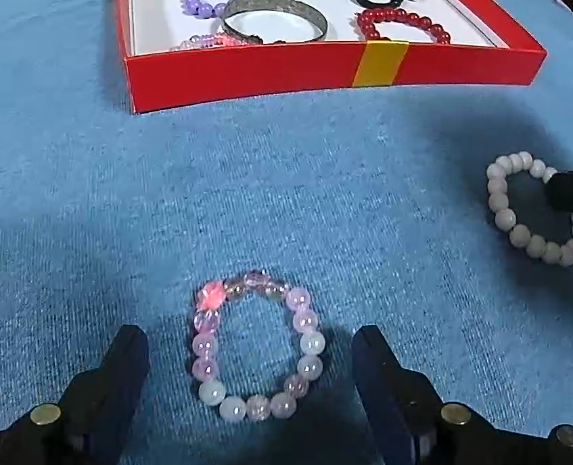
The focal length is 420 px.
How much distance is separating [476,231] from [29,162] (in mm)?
196

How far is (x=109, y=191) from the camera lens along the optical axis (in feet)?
0.500

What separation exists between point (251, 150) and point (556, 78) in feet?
0.896

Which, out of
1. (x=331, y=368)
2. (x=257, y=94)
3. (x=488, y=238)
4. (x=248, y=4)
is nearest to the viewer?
(x=331, y=368)

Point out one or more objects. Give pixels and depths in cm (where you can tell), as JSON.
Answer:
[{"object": "red box", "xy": [315, 75], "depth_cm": 19.4}, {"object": "pink bead bracelet", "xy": [258, 349]}]

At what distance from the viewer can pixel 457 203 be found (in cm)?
17.1

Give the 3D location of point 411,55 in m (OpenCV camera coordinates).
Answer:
(0.067, -0.092, 0.197)

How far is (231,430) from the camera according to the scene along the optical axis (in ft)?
0.368

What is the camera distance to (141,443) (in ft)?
0.347

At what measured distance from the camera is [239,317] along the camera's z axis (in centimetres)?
13.1

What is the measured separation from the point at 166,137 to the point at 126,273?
0.068 meters

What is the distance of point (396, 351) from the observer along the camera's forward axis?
0.132 metres

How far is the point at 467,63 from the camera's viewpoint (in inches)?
8.38

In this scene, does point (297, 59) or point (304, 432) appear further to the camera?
point (297, 59)

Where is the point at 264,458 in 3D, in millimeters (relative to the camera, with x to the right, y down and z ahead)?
(-5, 67, 110)

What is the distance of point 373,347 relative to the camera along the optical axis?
4.08 inches

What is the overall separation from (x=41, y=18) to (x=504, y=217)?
0.316 m

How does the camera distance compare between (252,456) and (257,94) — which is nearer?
(252,456)
